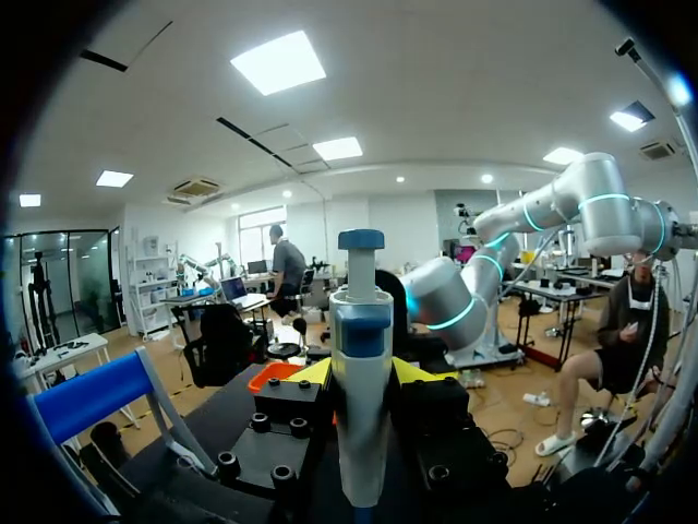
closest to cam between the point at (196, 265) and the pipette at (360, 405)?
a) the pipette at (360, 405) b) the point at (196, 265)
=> a) the pipette at (360, 405)
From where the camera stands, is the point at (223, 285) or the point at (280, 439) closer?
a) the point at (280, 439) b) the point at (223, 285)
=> a) the point at (280, 439)
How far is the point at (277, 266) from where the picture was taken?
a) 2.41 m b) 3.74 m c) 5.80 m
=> a) 2.41 m
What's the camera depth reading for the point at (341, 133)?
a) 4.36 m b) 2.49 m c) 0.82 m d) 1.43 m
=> b) 2.49 m
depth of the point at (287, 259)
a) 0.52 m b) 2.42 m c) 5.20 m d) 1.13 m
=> b) 2.42 m
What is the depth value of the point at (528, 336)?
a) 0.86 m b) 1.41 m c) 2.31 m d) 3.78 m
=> c) 2.31 m
